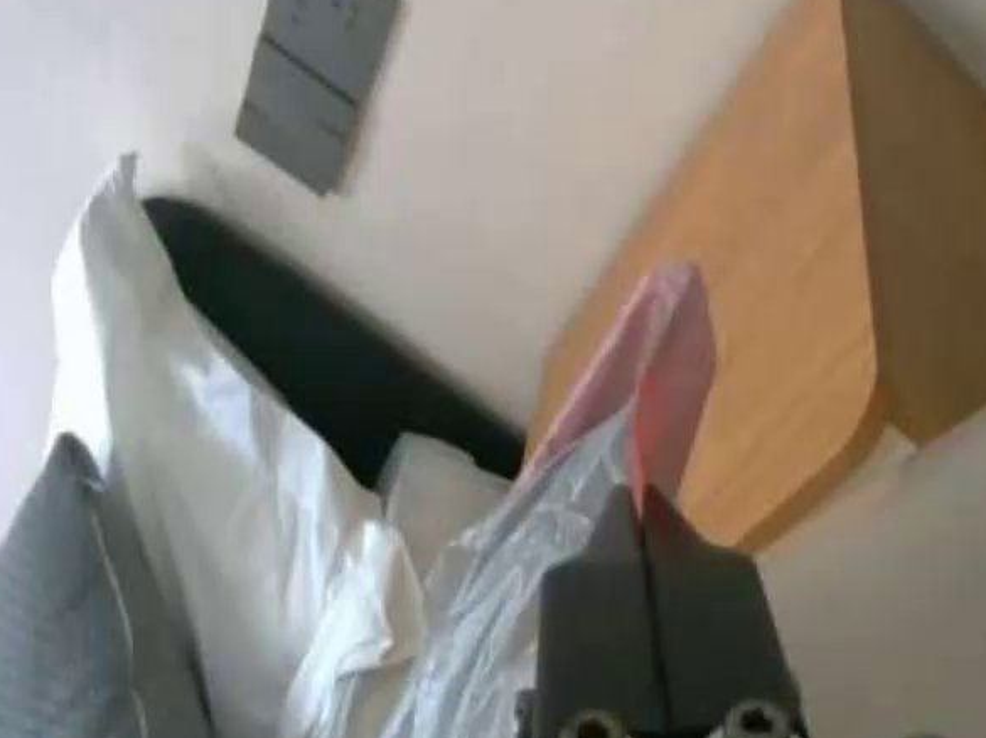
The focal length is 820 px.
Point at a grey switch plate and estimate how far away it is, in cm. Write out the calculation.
Pixel: (331, 10)
Edges: (259, 41), (377, 71)
Apparent size = √((377 - 259)² + (71 - 41)²) = 122 px
Physical size ≈ 9.9 cm
Distance = focal length · physical size / apparent size = 820 · 9.9 / 122 = 66.5 cm
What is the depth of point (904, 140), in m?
0.482
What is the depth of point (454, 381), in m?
0.877
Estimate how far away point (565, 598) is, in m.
0.122
